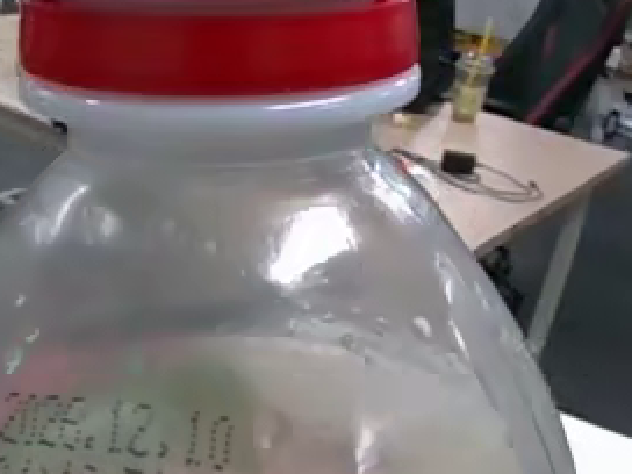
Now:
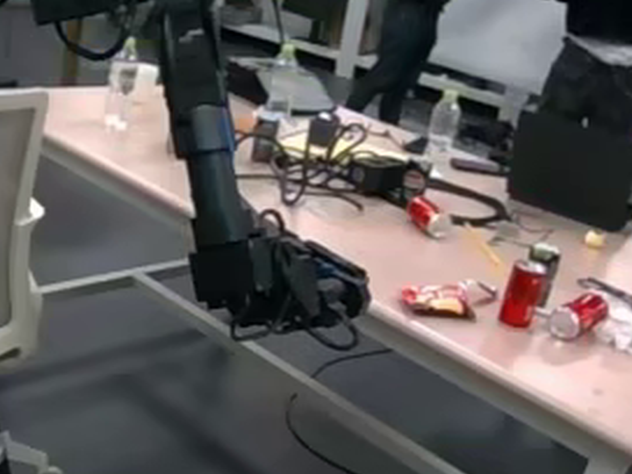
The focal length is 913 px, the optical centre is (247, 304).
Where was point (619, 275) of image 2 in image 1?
[421, 145]
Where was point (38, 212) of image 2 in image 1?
out of view
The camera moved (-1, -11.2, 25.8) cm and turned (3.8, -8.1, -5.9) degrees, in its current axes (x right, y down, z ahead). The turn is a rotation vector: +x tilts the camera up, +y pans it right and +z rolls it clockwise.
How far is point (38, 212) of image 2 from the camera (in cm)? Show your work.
Match in image 1: out of view, so can't triangulate
Estimated depth ≈ 188.3 cm
